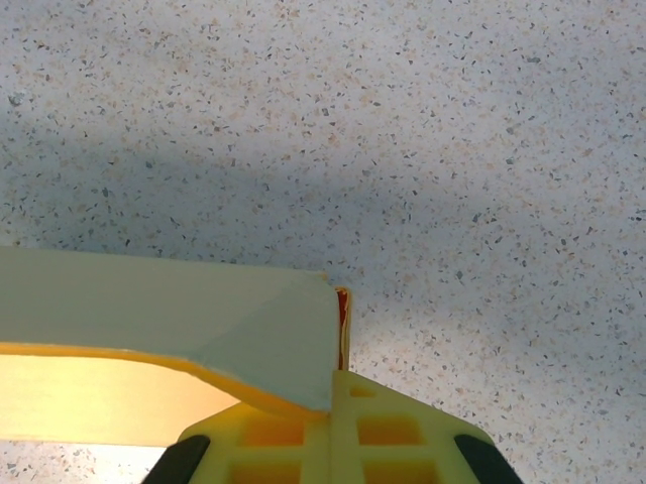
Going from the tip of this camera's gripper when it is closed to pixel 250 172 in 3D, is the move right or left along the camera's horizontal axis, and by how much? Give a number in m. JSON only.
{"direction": "left", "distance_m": 0.040}

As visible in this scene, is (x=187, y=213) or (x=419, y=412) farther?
(x=187, y=213)

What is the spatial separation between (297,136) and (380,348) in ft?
0.390

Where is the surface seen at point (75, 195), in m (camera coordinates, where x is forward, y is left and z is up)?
(0.206, 0.131, 0.027)

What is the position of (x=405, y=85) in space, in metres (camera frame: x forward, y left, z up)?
(0.216, -0.044, 0.088)

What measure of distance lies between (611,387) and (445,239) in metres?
0.112

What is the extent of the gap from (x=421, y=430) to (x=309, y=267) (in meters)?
0.142

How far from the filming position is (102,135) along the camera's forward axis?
0.689 ft

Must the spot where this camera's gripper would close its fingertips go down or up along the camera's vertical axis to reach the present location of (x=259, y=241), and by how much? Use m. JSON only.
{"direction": "up", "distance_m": 0.037}

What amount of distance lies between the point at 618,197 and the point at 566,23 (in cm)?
10.2

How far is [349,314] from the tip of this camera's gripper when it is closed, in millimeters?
106

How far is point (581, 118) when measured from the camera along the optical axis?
0.706ft

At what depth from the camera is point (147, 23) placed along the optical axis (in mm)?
218

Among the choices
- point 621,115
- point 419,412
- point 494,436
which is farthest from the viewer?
point 621,115

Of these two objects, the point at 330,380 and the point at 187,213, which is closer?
the point at 330,380

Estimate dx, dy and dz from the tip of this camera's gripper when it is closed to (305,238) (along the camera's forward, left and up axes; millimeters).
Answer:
(112, 11, 39)

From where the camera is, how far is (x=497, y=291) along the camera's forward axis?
8.02 inches

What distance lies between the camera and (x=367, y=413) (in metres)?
0.071

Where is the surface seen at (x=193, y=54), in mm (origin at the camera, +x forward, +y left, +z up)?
(216, 72, 105)

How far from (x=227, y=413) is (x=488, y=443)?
1.73 inches

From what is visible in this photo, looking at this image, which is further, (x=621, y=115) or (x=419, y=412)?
(x=621, y=115)

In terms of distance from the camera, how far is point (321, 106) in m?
0.214

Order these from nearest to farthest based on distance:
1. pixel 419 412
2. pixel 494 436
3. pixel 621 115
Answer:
pixel 419 412, pixel 494 436, pixel 621 115

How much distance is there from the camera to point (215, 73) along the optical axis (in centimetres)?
21.5

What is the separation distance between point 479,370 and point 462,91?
14.9cm

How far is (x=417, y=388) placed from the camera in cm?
19.8

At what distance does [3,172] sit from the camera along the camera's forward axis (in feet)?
0.679
